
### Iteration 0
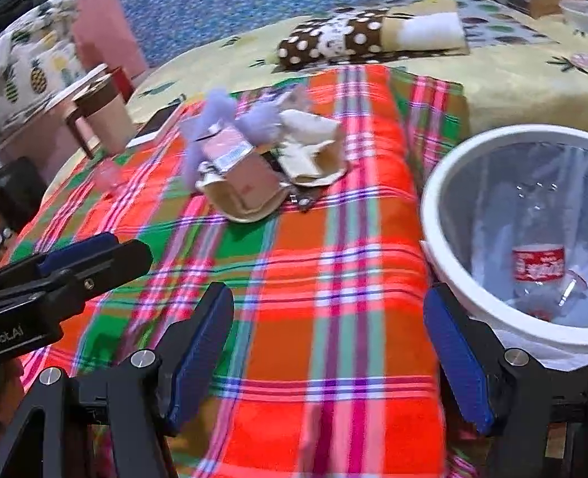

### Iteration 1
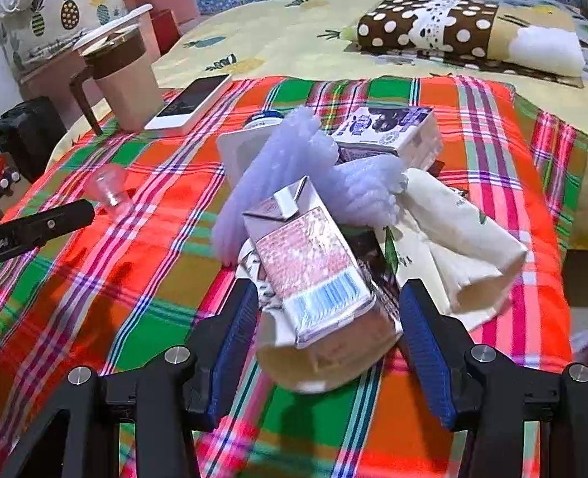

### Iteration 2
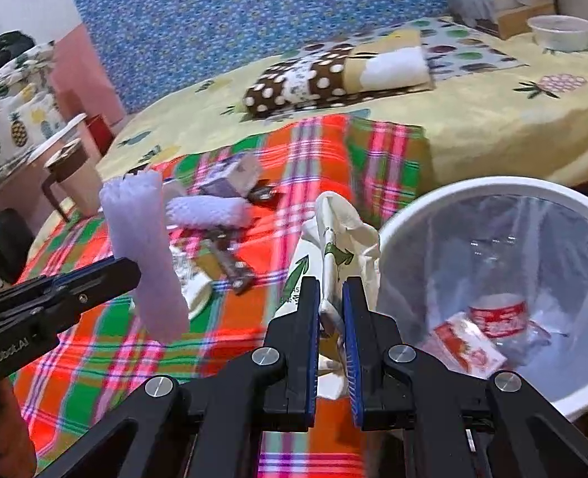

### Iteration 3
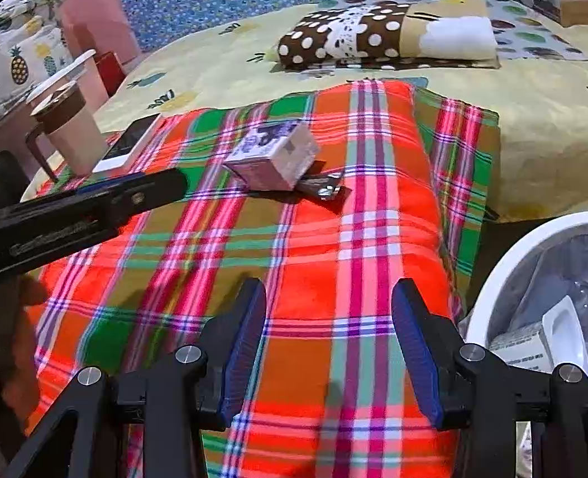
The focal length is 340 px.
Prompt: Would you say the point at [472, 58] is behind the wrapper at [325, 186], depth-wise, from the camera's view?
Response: Yes.

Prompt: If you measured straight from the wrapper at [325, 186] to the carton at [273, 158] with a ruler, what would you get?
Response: 4.6 cm.

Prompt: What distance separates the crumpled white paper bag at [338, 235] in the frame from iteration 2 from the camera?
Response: 14.5 cm.

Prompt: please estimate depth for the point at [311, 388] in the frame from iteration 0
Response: 17.8 cm.

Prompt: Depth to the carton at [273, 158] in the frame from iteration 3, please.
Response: 25.4 cm.

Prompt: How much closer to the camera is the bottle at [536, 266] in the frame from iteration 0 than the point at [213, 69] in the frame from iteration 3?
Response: 60.3 cm.

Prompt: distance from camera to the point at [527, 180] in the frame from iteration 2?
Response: 27.3 cm.

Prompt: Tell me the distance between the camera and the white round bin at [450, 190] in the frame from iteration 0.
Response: 27.6 cm.

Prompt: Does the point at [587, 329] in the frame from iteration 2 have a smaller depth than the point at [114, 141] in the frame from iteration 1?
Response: Yes.

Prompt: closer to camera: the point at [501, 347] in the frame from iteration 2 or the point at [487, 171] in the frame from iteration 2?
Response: The point at [501, 347] in the frame from iteration 2.

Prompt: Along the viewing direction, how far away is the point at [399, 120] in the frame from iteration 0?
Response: 38.0 cm.

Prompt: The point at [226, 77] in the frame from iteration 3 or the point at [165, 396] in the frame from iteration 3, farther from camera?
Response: The point at [226, 77] in the frame from iteration 3.

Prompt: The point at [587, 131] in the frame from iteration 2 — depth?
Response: 46.1 cm.

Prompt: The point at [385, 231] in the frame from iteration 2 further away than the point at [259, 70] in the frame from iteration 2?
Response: No.

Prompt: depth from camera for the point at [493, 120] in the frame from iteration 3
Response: 40.1 cm.

